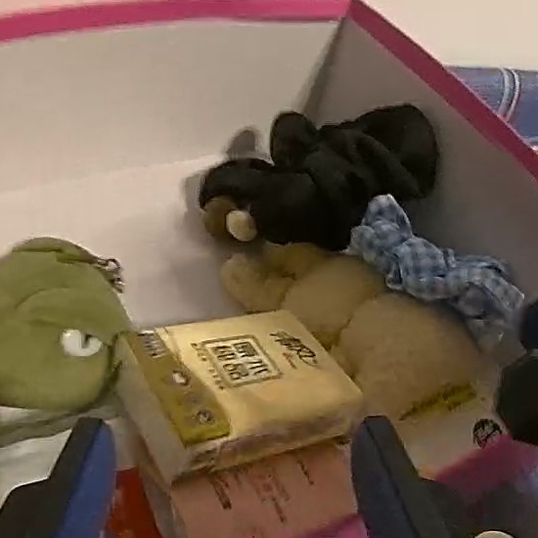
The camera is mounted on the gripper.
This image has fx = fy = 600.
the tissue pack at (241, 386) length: 8cm.
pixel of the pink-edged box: (73, 16)
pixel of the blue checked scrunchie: (437, 275)
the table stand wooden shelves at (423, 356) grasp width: Not found.
